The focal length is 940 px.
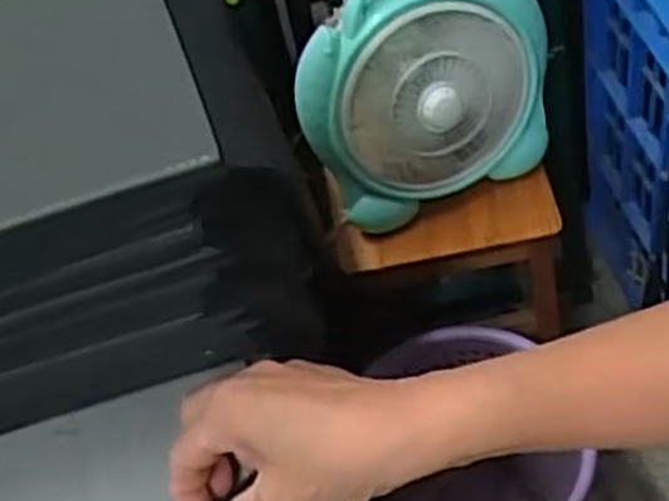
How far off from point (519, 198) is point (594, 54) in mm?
237

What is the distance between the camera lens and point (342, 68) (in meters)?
0.834

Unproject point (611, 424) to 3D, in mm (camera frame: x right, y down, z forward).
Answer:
(117, 73, 382)

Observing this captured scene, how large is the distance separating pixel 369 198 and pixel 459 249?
0.100 meters

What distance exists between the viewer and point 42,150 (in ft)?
1.474

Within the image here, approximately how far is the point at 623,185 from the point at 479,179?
256 mm

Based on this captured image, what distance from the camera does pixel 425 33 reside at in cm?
85.7

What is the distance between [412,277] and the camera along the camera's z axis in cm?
94.5

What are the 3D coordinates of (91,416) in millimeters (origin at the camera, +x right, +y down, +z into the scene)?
(-125, 88, 513)

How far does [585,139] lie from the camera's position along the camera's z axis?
119.2 centimetres

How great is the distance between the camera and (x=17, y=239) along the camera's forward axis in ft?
1.319

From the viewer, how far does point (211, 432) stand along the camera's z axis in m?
0.415

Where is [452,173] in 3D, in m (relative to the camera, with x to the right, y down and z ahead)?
(0.122, -0.078, 0.960)

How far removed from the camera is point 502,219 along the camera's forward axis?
3.026 feet

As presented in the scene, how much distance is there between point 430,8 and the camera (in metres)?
0.819
